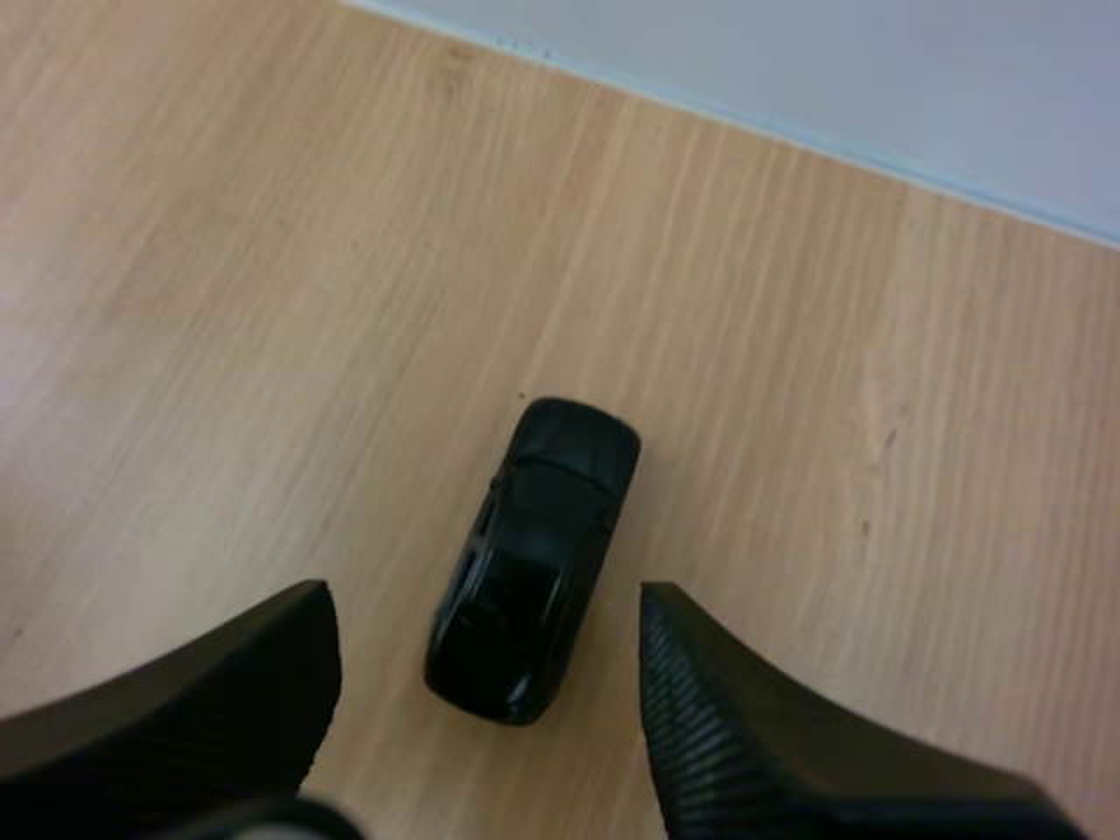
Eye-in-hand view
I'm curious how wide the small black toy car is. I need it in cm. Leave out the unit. 2.7
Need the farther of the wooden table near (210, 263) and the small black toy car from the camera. wooden table
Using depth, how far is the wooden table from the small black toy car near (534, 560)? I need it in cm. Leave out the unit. 11.5
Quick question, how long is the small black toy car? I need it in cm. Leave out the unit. 6.6
